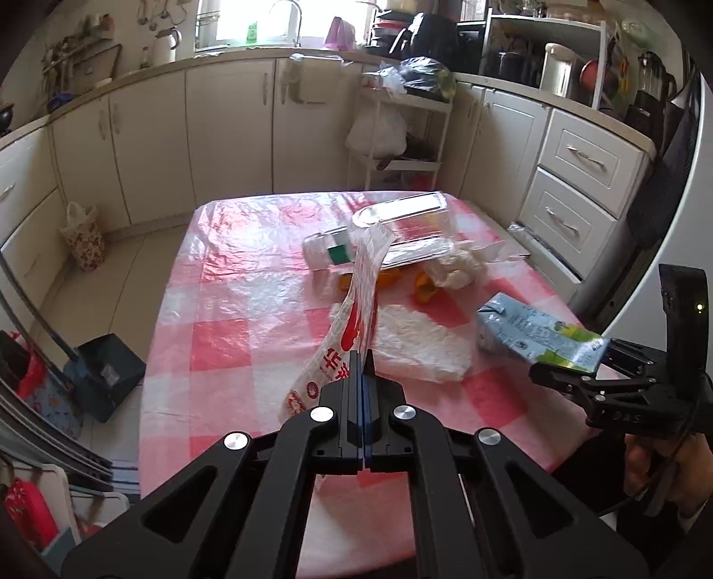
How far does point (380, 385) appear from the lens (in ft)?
0.318

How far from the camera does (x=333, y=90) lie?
838mm

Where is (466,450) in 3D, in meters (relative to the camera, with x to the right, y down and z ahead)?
(0.033, 0.048, 0.066)

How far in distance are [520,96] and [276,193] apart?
109.1 centimetres

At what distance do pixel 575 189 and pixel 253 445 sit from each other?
2.996 ft

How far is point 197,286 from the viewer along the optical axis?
0.263m

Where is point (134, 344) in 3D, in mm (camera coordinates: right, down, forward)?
(-686, 169, 637)

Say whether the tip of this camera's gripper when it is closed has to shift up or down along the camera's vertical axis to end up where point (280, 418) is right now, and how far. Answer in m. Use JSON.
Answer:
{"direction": "down", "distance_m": 0.056}

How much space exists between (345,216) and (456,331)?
245 millimetres

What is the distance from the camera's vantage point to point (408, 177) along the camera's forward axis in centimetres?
120.0

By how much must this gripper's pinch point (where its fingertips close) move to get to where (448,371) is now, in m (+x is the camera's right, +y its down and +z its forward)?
(0.078, 0.033, 0.081)

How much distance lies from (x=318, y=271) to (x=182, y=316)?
0.156 m

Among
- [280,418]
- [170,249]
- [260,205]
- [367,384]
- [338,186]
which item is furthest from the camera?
[338,186]

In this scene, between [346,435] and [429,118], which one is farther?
[429,118]

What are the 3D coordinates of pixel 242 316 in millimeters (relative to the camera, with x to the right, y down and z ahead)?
(-106, 26, 243)

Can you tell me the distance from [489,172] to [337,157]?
0.650 m

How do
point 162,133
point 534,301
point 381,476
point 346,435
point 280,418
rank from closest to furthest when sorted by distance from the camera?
point 346,435, point 381,476, point 280,418, point 534,301, point 162,133

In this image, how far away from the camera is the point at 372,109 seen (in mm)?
846

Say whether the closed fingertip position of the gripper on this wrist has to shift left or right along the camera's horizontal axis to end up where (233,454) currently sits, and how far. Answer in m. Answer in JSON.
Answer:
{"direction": "left", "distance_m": 0.032}

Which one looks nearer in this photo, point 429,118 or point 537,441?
point 537,441

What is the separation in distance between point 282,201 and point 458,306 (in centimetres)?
32.1

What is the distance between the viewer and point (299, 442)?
65 millimetres

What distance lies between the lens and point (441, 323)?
0.883 ft

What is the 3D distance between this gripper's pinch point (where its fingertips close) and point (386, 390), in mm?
37

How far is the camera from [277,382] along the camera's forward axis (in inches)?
7.86

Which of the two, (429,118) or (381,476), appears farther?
(429,118)

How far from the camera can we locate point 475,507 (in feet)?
0.168
